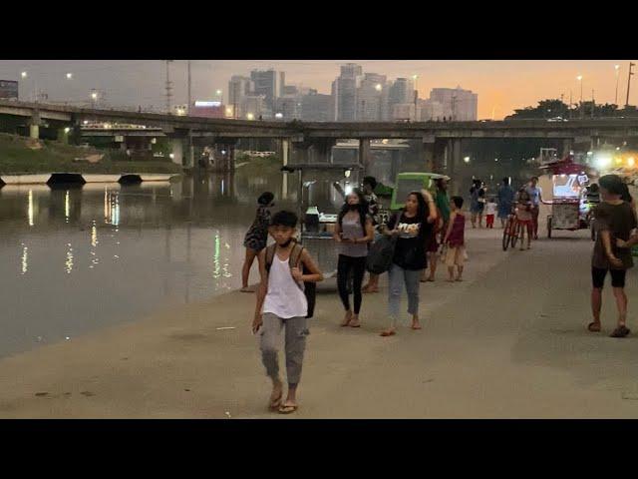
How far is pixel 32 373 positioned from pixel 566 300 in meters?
7.41

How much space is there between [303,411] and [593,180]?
3388 cm

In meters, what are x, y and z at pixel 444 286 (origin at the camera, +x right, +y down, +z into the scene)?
(1.95, 0.74, 14.74)

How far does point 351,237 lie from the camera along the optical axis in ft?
35.6

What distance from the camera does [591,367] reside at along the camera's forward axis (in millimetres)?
8703

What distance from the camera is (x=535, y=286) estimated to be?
14547 mm

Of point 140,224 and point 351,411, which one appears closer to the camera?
point 351,411

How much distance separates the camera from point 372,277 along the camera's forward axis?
14.2 m

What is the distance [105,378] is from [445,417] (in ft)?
10.8

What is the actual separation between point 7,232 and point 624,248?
946 inches

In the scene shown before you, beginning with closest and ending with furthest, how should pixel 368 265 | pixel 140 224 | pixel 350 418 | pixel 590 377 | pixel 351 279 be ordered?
pixel 350 418
pixel 590 377
pixel 368 265
pixel 351 279
pixel 140 224

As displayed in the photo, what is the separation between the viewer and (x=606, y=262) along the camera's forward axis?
9852 millimetres

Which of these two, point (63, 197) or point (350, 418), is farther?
point (63, 197)

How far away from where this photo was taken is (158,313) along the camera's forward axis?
13164 millimetres

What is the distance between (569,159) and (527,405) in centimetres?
2213

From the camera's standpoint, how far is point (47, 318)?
540 inches

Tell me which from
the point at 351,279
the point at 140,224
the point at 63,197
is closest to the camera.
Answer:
the point at 351,279

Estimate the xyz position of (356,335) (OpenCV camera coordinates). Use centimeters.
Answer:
(42, 108, 1056)

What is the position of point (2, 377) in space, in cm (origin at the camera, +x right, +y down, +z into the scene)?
(-296, 129, 881)

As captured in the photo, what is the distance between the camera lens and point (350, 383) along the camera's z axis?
26.7 ft

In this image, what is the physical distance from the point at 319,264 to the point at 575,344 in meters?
6.03

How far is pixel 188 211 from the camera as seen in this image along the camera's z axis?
143 feet

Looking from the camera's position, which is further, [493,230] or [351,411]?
[493,230]
